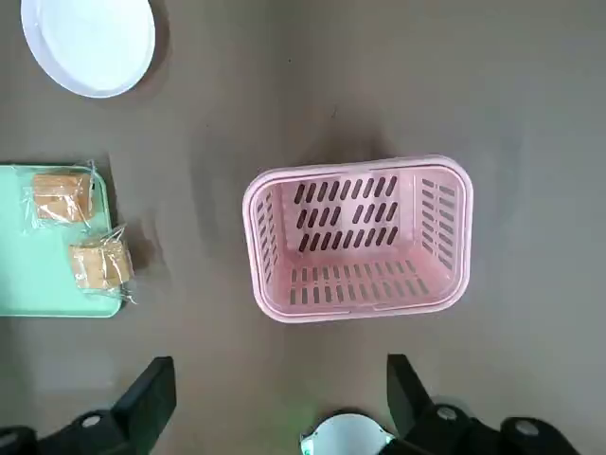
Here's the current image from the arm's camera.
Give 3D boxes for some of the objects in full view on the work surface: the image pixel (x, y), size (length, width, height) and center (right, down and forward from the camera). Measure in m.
- pink plastic basket: [391, 237], [0.270, 0.194, 0.156], [0.072, -0.001, 0.519] m

